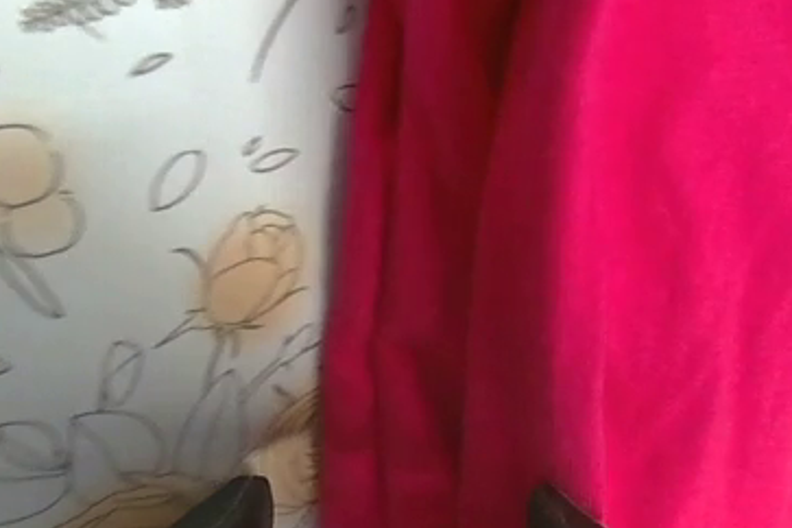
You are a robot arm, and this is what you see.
Straight-line range from the fingertips to the crimson cloth at <690, 110>: 0.080 m.
